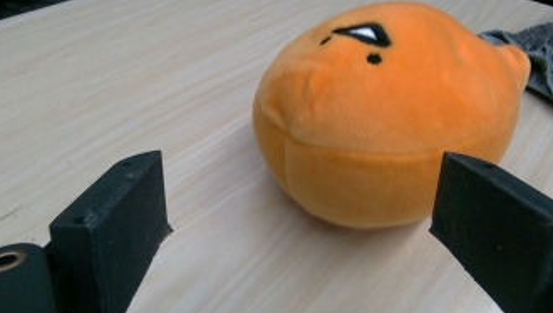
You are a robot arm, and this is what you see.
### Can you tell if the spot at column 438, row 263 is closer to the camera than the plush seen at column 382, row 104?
Nope

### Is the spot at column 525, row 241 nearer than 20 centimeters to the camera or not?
Yep

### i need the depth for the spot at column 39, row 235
It's roughly 20.0 centimeters from the lens.

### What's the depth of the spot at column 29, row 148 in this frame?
It's 24.6 centimeters away.

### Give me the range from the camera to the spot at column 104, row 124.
That's 26.6 centimeters.

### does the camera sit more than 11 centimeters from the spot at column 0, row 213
Yep

